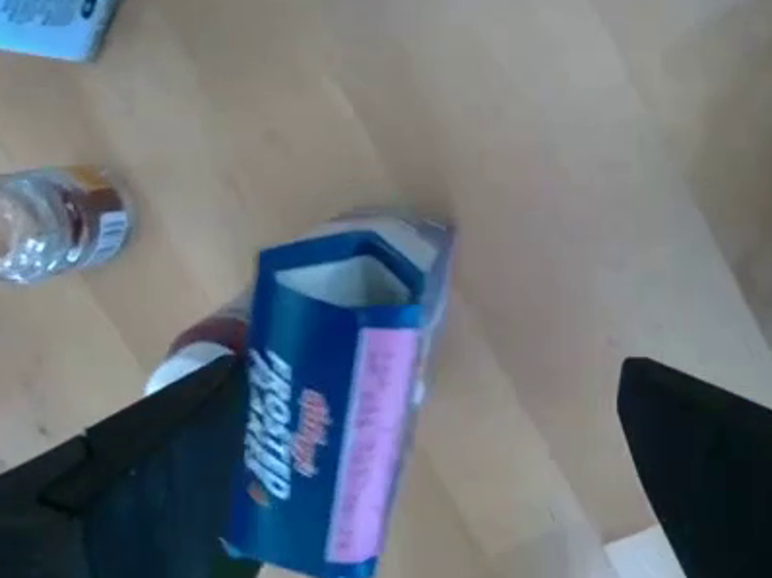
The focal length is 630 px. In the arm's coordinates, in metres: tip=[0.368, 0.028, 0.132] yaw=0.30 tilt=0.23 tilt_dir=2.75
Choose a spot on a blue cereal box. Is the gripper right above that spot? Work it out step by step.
Blue cereal box: at (352, 284)
Going straight down, the gripper lands at: (476, 249)
Offset right in the picture ≈ -0.021 m
Offset up in the picture ≈ 0.013 m (as if seen from straight overhead; perspective puts the point's pixel below the landing spot)
Picture right, in the arm's axes = (cos(yaw), sin(yaw)) = (cos(0.30), sin(0.30)) = (0.955, 0.296)
Picture up, in the arm's axes = (-sin(yaw), cos(yaw)) = (-0.296, 0.955)
Move = offset right × picture right + offset up × picture up = -0.021 × (0.955, 0.296) + 0.013 × (-0.296, 0.955) = (-0.024, 0.006) m
New position = tip + move = (0.368, 0.028) + (-0.024, 0.006) = (0.344, 0.034) m
Distance to move = √((-0.024)² + 0.006²) = 0.025 m
Lined up (within 0.02 m)? 0.025 ≥ 0.02, so no
